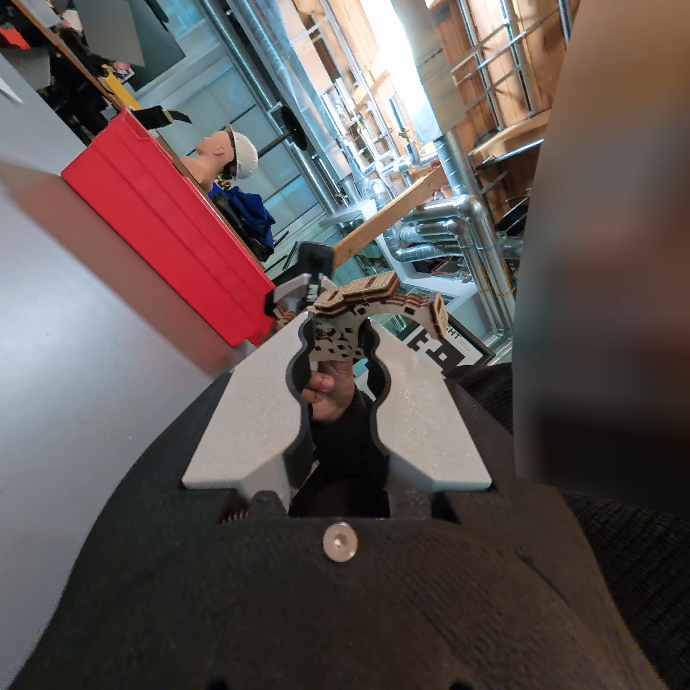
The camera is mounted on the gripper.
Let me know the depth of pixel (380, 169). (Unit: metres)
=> About 3.952 m from the camera.
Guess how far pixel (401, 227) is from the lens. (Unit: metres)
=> 4.191 m.
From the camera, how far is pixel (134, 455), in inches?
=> It's roughly 6.0 in from the lens.
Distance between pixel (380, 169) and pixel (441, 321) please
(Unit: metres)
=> Around 4.531 m, point to point.
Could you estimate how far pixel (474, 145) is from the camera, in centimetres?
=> Approximately 300.7 cm.
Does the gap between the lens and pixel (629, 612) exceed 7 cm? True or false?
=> true
